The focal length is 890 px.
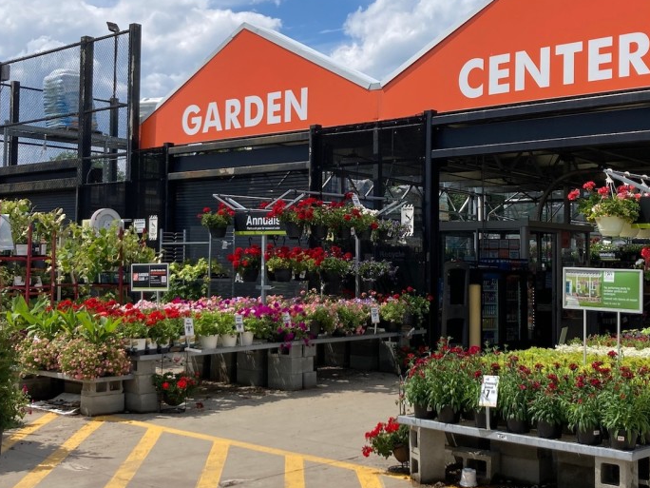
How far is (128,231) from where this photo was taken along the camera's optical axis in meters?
19.2

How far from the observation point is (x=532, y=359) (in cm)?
873

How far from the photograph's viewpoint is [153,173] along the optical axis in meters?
21.4

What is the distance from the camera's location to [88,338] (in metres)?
11.8

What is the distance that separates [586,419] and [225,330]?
24.2 ft

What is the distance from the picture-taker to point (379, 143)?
56.8 feet

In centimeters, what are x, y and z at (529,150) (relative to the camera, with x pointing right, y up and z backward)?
(353, 160, -1513)

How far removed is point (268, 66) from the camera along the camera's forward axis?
19135mm

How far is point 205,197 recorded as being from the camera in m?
20.5

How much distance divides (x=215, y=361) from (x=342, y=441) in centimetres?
516

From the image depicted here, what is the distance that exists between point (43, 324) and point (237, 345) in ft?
9.18

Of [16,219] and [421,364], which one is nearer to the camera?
[421,364]

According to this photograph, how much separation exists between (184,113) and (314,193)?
5.00 m

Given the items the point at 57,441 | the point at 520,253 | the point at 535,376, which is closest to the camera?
the point at 535,376

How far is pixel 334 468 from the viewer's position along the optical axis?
879 centimetres

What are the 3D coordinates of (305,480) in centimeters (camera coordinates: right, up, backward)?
(-18, -219, -828)

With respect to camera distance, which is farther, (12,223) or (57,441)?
(12,223)

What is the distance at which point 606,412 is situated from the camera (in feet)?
22.2

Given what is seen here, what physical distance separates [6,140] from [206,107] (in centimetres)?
774

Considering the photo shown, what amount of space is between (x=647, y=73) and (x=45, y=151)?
1644 cm

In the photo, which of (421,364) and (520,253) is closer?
(421,364)

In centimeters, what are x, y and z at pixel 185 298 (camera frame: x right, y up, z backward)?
(-289, -112, -1850)

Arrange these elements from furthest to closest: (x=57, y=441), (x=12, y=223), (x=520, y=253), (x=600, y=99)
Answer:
1. (x=12, y=223)
2. (x=520, y=253)
3. (x=600, y=99)
4. (x=57, y=441)
